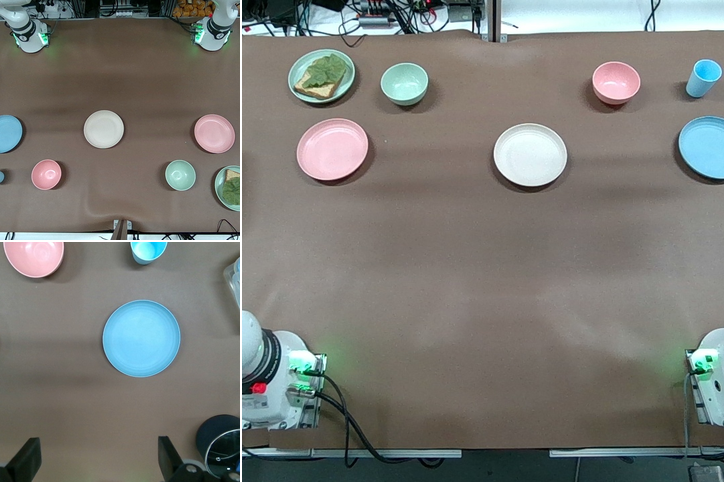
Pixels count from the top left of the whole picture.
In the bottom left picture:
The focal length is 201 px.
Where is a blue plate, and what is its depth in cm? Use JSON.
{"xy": [141, 338], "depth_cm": 53.7}
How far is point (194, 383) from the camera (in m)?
0.56
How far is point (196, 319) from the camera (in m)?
0.52
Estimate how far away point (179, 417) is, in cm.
58.9
